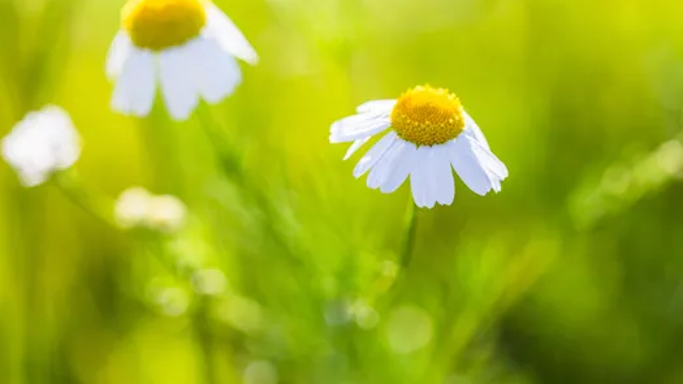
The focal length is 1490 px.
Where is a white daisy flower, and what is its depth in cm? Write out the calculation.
Location: (420, 146)
Opposite edges: (334, 123), (506, 169)
Span in pixels = √((506 - 334)² + (169 - 123)²) = 178 px
True span ≈ 1.7 cm
Depth = focal length · true span / span in pixels = 1490 · 1.7 / 178 = 14.2 cm
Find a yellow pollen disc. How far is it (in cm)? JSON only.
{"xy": [165, 13], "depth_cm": 16.4}
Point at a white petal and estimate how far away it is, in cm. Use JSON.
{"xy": [177, 83], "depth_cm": 15.8}
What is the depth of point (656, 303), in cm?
21.0
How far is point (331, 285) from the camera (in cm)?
16.7
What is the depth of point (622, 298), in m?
0.214
